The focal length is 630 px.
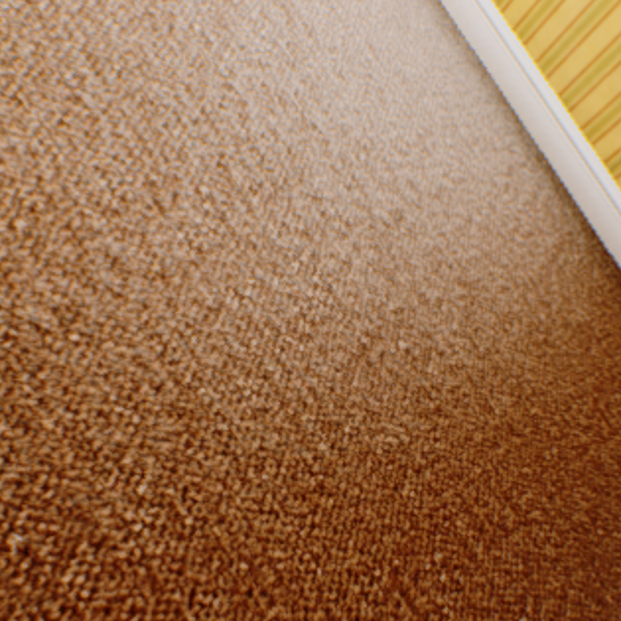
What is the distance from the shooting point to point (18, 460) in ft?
3.68

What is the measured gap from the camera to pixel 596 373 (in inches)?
85.8

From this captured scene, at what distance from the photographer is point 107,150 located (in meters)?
1.61

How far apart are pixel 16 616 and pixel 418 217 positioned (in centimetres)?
161

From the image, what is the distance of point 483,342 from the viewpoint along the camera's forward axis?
1.96 m

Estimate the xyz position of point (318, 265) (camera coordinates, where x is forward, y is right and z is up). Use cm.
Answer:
(177, 2, 11)

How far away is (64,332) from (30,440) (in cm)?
25

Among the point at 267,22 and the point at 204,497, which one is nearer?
the point at 204,497

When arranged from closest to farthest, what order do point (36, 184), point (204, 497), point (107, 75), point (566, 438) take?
1. point (204, 497)
2. point (36, 184)
3. point (107, 75)
4. point (566, 438)

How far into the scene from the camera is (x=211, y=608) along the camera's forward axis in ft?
3.72

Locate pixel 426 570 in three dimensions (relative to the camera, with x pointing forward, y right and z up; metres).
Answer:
(1.41, 0.28, -0.62)

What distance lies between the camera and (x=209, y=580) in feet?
3.81

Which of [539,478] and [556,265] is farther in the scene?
[556,265]

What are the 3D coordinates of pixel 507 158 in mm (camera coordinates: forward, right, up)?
(2596, 768, 557)

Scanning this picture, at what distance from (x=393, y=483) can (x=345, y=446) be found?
0.15 m

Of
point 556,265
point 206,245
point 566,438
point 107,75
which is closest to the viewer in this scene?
point 206,245

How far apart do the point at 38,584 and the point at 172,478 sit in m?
0.32

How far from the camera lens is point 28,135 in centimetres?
152

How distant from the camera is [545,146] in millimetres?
2754

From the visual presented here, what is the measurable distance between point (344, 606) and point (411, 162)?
150 centimetres

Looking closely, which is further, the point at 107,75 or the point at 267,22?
the point at 267,22

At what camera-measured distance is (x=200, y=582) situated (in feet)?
3.77

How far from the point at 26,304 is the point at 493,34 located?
2274 mm
